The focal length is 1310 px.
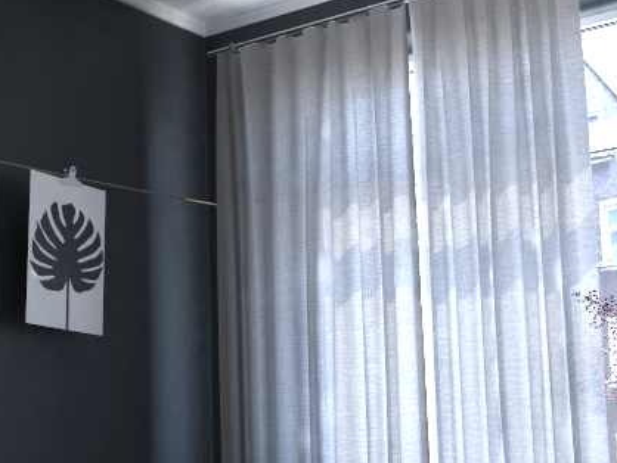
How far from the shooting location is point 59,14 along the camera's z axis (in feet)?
16.8

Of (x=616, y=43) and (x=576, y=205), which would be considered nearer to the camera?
(x=576, y=205)

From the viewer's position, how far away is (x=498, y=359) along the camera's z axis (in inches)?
182

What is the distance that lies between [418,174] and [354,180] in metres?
0.31

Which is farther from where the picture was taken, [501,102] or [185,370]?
[185,370]

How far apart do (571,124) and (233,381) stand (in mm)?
1696

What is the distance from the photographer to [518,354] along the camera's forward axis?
463cm

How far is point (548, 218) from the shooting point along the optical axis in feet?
15.1

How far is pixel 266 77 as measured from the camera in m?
5.48

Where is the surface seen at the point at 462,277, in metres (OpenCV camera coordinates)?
(0.55, 0.17, 4.77)

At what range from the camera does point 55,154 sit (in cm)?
500

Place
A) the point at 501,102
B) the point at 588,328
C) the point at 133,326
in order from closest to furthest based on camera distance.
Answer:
1. the point at 588,328
2. the point at 501,102
3. the point at 133,326

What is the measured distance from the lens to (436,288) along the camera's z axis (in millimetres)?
4809

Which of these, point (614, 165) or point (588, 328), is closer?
point (588, 328)

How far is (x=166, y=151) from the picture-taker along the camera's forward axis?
5.57 m

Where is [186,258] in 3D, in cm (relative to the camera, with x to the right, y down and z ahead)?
(-52, 12, 558)

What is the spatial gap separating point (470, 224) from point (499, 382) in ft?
1.94

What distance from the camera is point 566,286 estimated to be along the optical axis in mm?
4538

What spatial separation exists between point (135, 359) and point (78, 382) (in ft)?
1.13

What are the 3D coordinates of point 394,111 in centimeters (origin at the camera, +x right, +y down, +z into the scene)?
(33, -46, 512)

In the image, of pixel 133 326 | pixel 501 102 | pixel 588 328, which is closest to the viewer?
pixel 588 328

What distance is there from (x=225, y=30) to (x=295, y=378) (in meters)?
1.66

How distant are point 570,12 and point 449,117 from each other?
0.56m
